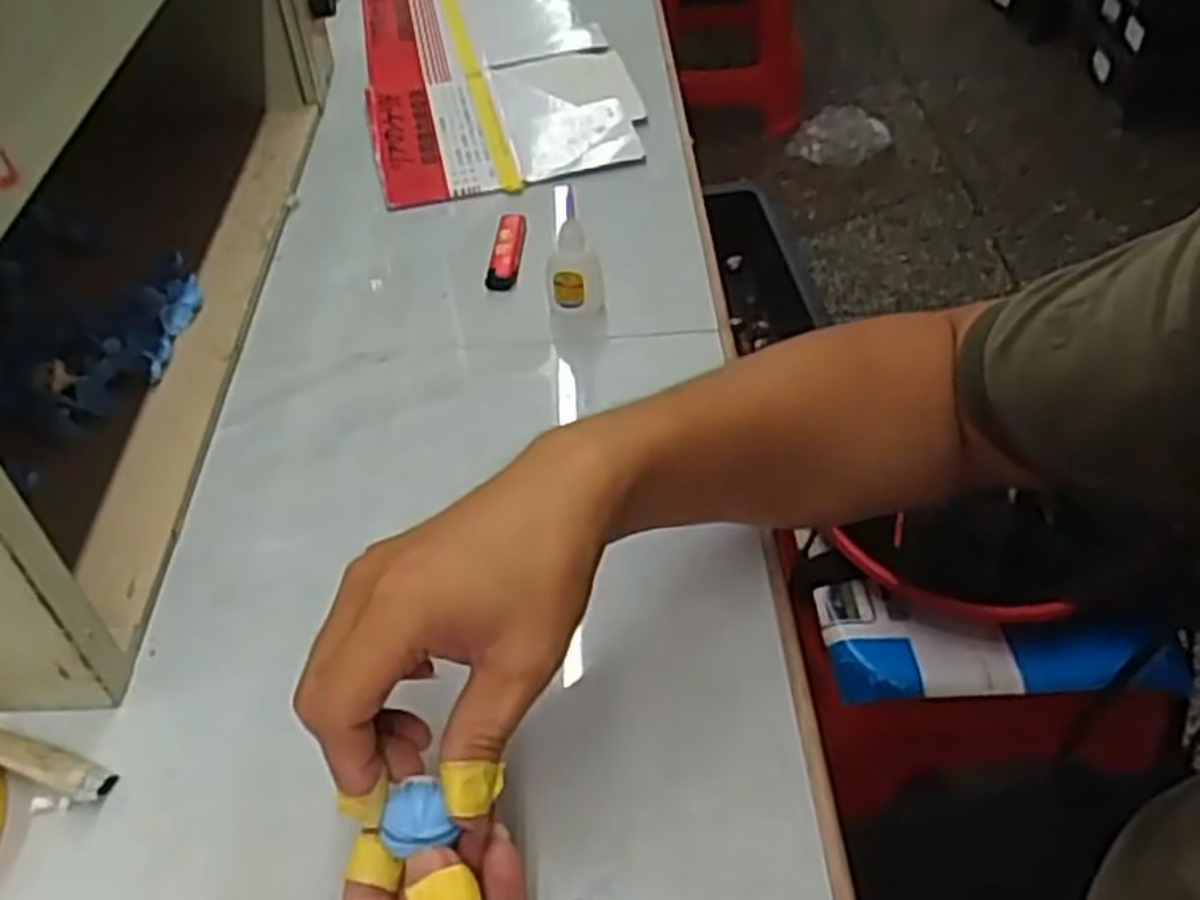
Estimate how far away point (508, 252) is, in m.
0.703
